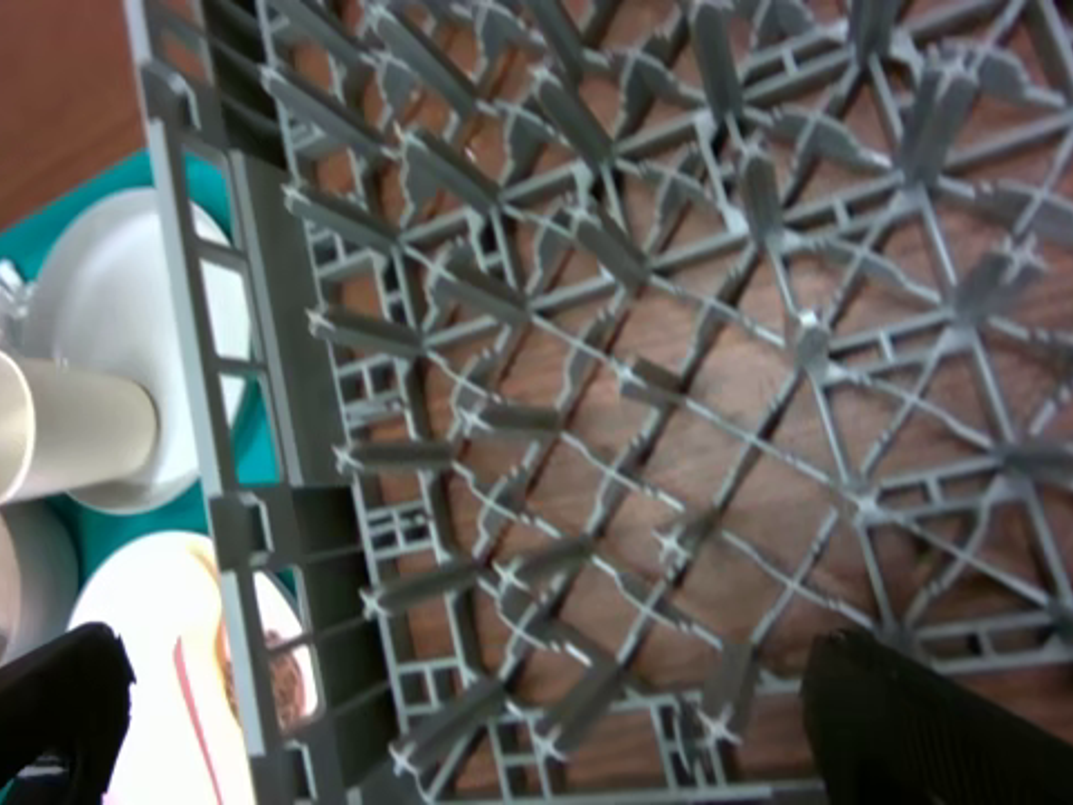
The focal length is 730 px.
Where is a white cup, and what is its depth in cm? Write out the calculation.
Location: (61, 417)
Endpoints: (37, 358), (62, 490)
Size in pixels = √((62 - 37)² + (490 - 358)²) = 134 px
Real size ≈ 6.7 cm
Distance from the camera = focal length × real size / size in pixels = 730 × 6.7 / 134 = 36.5 cm
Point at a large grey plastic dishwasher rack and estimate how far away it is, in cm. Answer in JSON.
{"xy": [394, 750], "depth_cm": 24.1}
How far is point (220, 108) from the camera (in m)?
0.337
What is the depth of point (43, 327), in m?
0.454
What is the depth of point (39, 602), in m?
0.409
